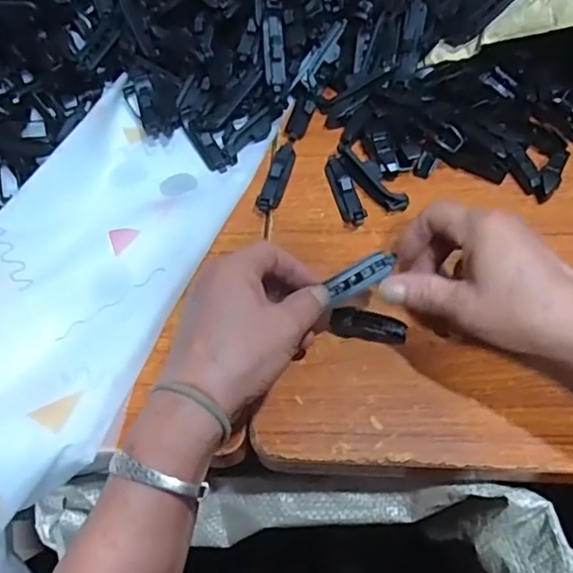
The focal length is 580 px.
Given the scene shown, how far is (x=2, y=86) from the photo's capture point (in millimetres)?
524

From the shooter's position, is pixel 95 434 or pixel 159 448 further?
pixel 95 434

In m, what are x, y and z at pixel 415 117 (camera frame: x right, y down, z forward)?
(0.107, -0.140, 0.483)

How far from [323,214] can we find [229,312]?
0.599 feet

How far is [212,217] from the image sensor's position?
46.4cm

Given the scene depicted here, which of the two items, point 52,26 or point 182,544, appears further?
point 52,26

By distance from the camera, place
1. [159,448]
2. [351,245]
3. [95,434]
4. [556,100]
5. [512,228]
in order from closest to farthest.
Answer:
1. [159,448]
2. [512,228]
3. [95,434]
4. [351,245]
5. [556,100]

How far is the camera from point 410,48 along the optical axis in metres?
0.507

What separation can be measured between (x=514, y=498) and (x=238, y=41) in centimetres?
43.5

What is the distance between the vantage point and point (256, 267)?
1.139 ft

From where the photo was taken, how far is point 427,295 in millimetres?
350

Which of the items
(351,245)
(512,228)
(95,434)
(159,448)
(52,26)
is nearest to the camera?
(159,448)

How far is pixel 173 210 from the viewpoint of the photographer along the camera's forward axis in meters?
0.469

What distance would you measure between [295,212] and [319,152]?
0.067 meters

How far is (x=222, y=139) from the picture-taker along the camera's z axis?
505mm

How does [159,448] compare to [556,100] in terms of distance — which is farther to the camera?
[556,100]

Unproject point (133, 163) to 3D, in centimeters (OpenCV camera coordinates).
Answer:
(-13.4, -10.8, 50.9)

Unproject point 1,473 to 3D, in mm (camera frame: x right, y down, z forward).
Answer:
(-179, 118, 366)

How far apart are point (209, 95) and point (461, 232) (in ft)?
0.885

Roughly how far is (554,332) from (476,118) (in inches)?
9.98

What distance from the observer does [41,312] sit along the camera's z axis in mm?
422

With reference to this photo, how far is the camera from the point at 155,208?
470 mm

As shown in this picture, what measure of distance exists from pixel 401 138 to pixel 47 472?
0.363 m
